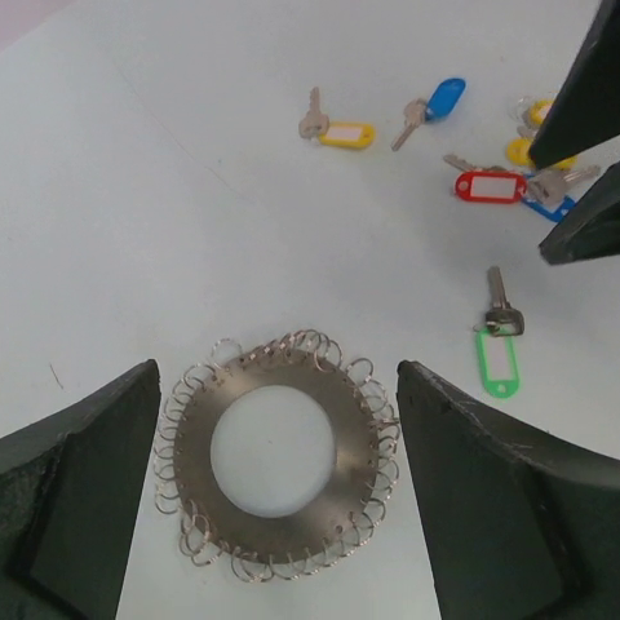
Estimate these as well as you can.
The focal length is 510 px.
For the yellow-tagged key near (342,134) to come in line with the fixed gripper, does it have to move right? (Y/N) N.
If the yellow-tagged key were picked up and set down at the green tag, which way would it have moved across the image: left or right? Right.
If the yellow-tagged key is your reference, is the green tag up or down in this image? Down.
After the gripper moves 250 mm in its pointing direction, are the fingertips short of the point level with the green tag? (Y/N) N.
